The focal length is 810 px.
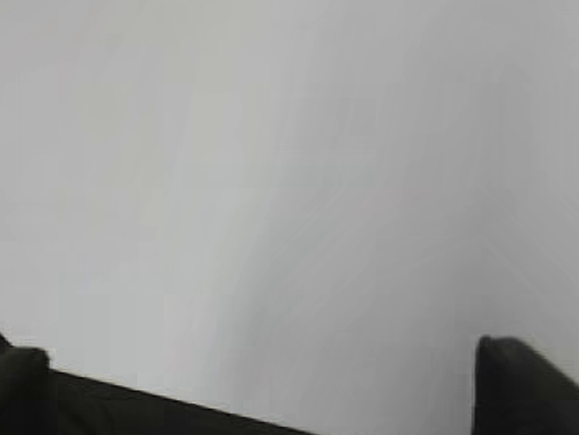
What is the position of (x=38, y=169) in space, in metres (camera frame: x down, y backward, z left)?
(-0.020, -0.333, 0.103)

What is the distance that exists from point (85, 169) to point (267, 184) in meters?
0.075

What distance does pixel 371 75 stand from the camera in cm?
34.6

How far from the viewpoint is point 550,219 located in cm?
33.0

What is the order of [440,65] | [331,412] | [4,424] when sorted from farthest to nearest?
[440,65]
[331,412]
[4,424]

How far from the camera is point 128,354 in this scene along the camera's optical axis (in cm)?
31.3

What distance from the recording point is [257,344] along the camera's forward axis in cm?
31.5

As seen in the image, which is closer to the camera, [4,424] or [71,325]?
[4,424]

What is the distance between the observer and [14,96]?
1.117 feet

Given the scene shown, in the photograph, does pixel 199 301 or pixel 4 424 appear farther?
pixel 199 301

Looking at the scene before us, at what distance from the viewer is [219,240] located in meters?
0.326

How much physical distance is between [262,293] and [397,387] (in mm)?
64

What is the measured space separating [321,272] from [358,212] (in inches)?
1.14

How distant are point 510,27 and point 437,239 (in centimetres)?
9.9

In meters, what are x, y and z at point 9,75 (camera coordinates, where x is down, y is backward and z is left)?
(-0.060, -0.343, 0.118)

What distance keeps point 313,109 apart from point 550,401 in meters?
0.254

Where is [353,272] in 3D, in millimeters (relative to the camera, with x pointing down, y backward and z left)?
(22, -323, -25)

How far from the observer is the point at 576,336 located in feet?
1.042

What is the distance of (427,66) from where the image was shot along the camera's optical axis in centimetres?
34.7

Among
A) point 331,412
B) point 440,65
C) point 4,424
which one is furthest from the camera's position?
point 440,65

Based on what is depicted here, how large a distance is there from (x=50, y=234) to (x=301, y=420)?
0.409 ft

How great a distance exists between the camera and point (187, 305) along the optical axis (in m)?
0.319
